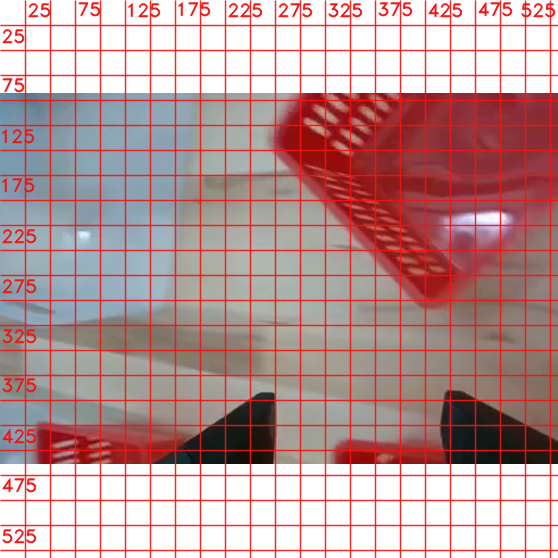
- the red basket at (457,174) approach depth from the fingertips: 6.2 inches
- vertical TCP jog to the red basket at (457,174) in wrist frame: up by 2.2 inches
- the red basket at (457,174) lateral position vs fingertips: right by 2.7 inches
